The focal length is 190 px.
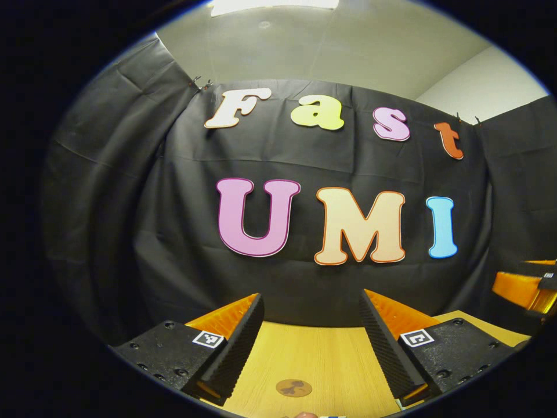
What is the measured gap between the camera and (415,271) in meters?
0.53

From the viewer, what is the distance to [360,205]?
24.89 inches

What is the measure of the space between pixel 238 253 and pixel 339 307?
45.1cm

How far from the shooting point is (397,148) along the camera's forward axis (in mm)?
673

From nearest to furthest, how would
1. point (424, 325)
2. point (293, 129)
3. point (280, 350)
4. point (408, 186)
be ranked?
point (424, 325) < point (280, 350) < point (408, 186) < point (293, 129)

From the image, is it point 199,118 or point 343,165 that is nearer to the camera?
point 343,165

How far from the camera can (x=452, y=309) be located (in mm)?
449

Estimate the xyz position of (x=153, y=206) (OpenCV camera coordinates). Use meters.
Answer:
(-0.588, -0.014, 0.720)

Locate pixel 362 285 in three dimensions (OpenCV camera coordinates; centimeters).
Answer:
(29.9, 32.5, 57.7)

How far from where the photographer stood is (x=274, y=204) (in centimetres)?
67.0

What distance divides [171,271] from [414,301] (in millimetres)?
1026

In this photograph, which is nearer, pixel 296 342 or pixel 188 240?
pixel 296 342

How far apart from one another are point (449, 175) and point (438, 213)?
10.26 inches

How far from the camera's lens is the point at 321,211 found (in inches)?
25.45

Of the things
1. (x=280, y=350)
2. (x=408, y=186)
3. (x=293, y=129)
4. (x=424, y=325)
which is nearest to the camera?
(x=424, y=325)

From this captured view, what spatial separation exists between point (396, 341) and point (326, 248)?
1.902 ft

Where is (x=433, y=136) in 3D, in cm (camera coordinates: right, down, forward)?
(78.6, -45.5, 64.6)

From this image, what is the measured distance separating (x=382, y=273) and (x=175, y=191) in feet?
3.07

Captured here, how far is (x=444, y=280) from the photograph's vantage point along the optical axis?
0.49 meters

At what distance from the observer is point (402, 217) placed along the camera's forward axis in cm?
59.4

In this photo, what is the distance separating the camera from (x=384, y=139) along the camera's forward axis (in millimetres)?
706

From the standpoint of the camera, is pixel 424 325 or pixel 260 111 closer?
pixel 424 325

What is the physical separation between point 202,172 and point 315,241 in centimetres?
57.8
